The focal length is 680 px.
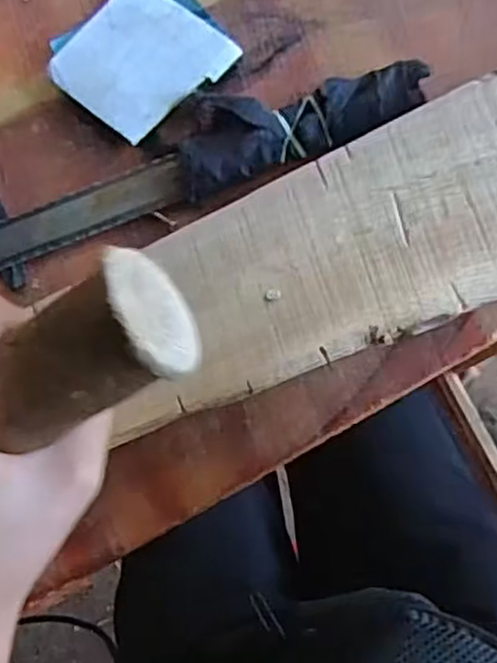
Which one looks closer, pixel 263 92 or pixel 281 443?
pixel 281 443

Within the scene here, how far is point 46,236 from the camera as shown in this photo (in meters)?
0.297

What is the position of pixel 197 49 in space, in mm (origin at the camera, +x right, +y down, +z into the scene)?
(-24, -119, 313)

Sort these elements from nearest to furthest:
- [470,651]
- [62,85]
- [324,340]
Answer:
[324,340] < [62,85] < [470,651]

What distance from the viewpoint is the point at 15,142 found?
0.312m

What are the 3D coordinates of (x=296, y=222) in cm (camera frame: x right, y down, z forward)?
(1.8, -4.1, 27.8)

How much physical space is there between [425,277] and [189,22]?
0.505 ft

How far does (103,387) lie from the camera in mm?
173

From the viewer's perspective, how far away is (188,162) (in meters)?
0.294

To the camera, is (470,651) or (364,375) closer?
(364,375)

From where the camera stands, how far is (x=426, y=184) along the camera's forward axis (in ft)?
0.918

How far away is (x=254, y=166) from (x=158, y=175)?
41mm

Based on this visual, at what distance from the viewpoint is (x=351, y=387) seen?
283 millimetres

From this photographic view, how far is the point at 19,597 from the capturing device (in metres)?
0.198

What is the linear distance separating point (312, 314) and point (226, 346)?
0.116 feet

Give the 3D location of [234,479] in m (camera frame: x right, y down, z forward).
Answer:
(-0.006, 0.062, 0.276)

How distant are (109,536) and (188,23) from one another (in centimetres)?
22.5

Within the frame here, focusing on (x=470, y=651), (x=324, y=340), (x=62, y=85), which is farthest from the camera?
(x=470, y=651)

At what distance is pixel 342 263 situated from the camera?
274 mm

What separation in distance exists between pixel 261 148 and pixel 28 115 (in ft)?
0.352

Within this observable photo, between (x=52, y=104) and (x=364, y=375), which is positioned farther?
(x=52, y=104)

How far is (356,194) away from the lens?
0.918ft

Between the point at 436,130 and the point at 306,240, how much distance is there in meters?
0.065
